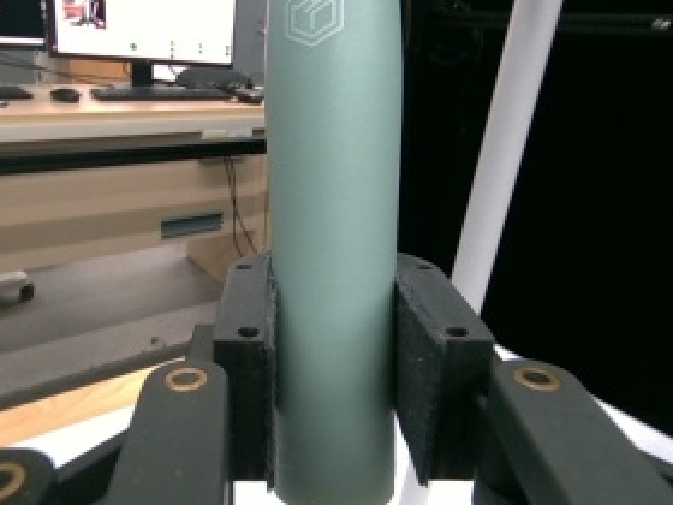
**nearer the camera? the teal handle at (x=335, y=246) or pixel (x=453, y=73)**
The teal handle at (x=335, y=246)

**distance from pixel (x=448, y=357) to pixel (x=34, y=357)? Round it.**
1.72 metres

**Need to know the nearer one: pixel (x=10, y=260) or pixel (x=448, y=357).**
Pixel (x=448, y=357)

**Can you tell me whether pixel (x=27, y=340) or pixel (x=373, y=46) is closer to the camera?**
Pixel (x=373, y=46)

